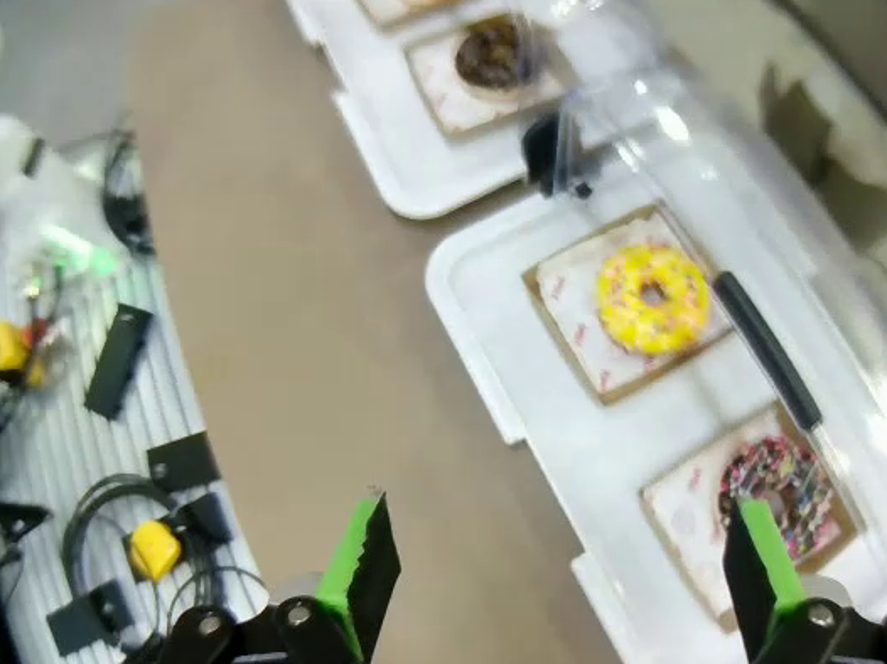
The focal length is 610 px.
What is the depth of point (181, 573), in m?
0.587
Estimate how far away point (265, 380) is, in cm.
51.0
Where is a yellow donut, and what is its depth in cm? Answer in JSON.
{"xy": [653, 287], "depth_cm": 50.3}
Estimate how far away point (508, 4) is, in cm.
60.4
